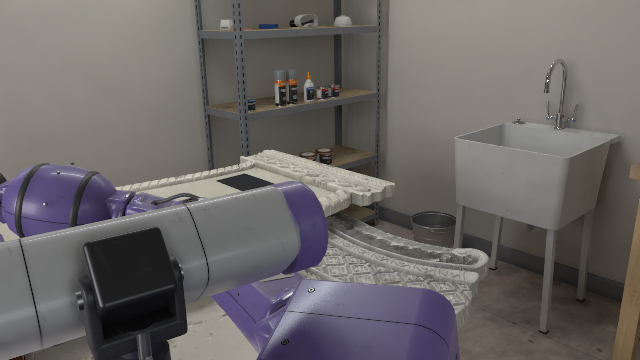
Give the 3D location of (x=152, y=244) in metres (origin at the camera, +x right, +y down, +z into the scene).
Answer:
(-0.107, 0.041, 0.338)

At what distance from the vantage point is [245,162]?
2255 mm

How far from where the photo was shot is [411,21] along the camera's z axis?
3317 mm

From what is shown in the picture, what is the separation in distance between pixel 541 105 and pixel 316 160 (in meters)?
1.406

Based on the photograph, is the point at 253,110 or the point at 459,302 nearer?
the point at 459,302

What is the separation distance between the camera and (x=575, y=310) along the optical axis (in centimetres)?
265.6

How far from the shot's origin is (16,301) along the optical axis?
12.47 inches

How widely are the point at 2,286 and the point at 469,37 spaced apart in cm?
305.6

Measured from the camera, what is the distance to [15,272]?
323mm

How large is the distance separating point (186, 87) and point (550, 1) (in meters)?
1.980

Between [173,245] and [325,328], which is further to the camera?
[325,328]

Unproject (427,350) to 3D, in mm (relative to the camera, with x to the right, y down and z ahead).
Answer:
(85, 134, 416)

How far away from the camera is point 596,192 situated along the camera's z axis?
2.529 m

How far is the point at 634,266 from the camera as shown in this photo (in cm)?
209.5

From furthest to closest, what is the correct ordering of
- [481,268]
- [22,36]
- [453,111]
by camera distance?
[453,111]
[22,36]
[481,268]

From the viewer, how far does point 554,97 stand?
9.055ft

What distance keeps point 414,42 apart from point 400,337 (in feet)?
10.233

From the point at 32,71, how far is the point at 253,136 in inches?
51.78

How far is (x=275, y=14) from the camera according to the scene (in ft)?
10.787

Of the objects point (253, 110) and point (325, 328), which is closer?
point (325, 328)

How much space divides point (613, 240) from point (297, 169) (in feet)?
5.653

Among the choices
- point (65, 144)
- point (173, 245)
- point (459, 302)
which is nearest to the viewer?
point (173, 245)

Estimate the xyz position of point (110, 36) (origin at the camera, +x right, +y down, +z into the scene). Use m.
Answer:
(-1.047, -0.717, 2.642)
